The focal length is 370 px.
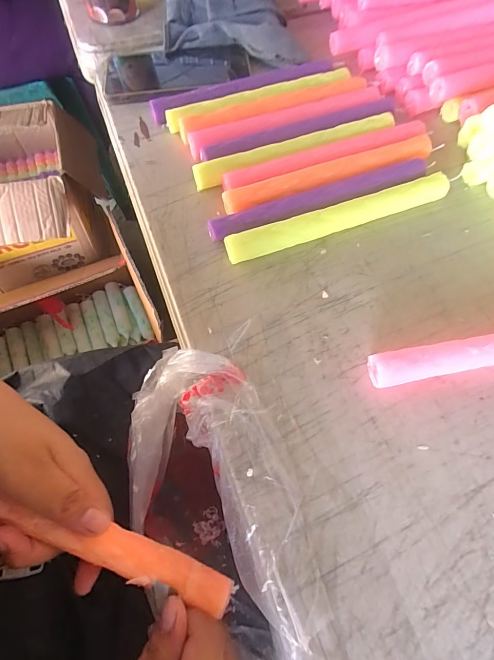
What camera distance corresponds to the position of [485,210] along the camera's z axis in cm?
32.0

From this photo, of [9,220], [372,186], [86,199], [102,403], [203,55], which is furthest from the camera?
[86,199]

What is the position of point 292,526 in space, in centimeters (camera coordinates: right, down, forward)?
(2.6, 11.4, 21.3)

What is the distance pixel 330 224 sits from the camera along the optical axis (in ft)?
0.991

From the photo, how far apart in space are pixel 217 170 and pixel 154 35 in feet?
0.894

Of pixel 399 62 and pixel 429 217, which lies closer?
pixel 429 217

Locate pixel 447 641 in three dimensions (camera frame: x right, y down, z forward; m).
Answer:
(0.102, 0.158, 0.186)

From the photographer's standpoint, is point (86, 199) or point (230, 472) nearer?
point (230, 472)

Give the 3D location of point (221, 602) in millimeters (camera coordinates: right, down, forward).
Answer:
(-15, 163, 221)

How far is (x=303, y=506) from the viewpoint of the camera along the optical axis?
0.713 ft

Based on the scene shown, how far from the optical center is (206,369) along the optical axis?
254 millimetres

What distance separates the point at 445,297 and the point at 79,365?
1.137 ft

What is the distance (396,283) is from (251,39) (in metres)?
0.334

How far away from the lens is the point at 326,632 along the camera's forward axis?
0.625 ft

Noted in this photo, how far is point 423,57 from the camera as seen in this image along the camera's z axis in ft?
1.198

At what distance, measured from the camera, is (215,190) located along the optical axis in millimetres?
335

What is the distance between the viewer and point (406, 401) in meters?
0.242

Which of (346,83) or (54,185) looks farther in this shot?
(54,185)

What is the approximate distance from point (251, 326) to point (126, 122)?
0.887 feet

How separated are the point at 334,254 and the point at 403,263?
2.17 inches

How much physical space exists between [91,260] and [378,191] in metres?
0.729

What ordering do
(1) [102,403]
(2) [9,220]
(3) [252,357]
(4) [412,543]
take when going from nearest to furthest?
1. (4) [412,543]
2. (3) [252,357]
3. (1) [102,403]
4. (2) [9,220]

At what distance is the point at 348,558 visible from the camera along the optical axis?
0.673 ft
